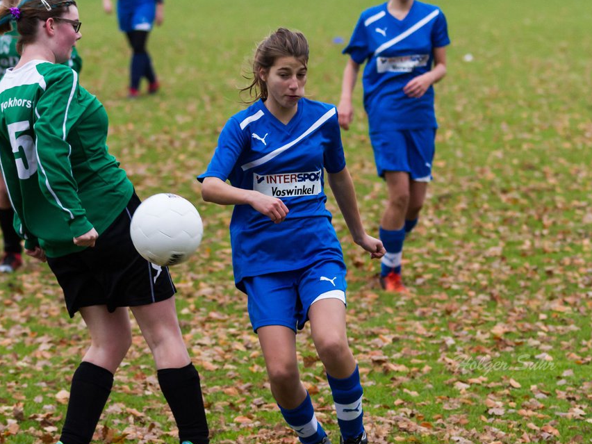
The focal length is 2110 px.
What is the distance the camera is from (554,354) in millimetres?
13350

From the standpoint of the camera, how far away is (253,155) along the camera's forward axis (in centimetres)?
901

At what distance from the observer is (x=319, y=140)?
29.9ft

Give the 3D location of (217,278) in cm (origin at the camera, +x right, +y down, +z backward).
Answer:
(-65, 47, -1744)

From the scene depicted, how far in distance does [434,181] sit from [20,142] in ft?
48.8

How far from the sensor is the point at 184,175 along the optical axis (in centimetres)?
2341

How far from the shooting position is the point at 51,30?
28.4 feet

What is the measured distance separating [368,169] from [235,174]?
15067 mm

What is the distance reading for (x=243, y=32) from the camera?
40451 millimetres

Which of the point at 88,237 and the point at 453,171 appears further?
the point at 453,171

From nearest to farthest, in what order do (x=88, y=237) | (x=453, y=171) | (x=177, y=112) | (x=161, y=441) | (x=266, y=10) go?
(x=88, y=237), (x=161, y=441), (x=453, y=171), (x=177, y=112), (x=266, y=10)

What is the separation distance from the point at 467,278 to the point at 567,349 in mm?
3509

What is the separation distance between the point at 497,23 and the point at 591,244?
2447 cm

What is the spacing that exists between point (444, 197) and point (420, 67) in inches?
265

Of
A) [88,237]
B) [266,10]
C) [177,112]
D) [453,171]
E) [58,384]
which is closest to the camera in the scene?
[88,237]

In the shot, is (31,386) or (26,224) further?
(31,386)

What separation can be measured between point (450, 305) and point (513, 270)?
192 centimetres

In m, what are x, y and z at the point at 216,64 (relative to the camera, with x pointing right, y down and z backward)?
(-1.30, -2.57, -34.33)

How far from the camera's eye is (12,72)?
8.74 metres

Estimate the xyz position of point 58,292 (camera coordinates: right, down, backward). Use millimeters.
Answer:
(-1859, 548, -16474)

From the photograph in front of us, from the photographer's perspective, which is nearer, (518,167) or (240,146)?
(240,146)

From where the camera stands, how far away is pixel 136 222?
8543mm

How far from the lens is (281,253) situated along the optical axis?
893cm
